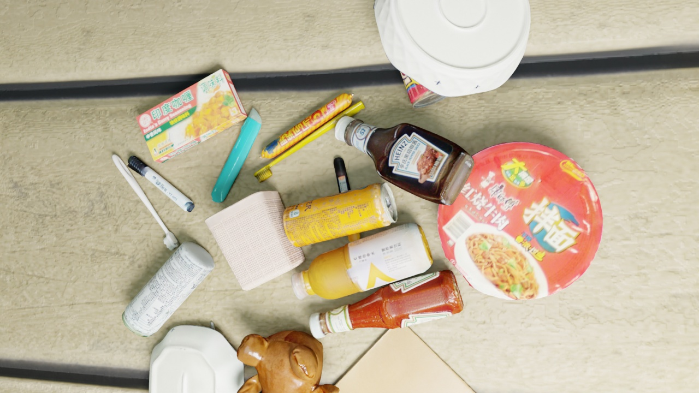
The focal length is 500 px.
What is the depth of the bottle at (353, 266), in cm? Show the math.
Edges: (292, 287), (428, 245)
Real span across the line of sight ~ 19.2 cm
Span in the image = sqrt((428 - 292)**2 + (287 - 245)**2) = 142 px
Depth = focal length * real span / span in the image = 500 * 19.2 / 142 = 67.6 cm
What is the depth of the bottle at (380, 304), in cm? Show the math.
Edges: (309, 326), (459, 290)
Real span across the line of sight ~ 20.7 cm
Span in the image = sqrt((459 - 309)**2 + (326 - 290)**2) = 154 px
Depth = focal length * real span / span in the image = 500 * 20.7 / 154 = 67.2 cm
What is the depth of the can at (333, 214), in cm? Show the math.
Edges: (283, 228), (395, 200)
Real span across the line of sight ~ 15.4 cm
Span in the image = sqrt((395 - 283)**2 + (228 - 200)**2) = 115 px
Depth = focal length * real span / span in the image = 500 * 15.4 / 115 = 67.0 cm
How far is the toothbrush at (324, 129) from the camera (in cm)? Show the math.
Edges: (256, 178), (363, 103)
Real span across the line of sight ~ 18.8 cm
Span in the image = sqrt((363 - 256)**2 + (178 - 103)**2) = 131 px
Depth = focal length * real span / span in the image = 500 * 18.8 / 131 = 71.8 cm
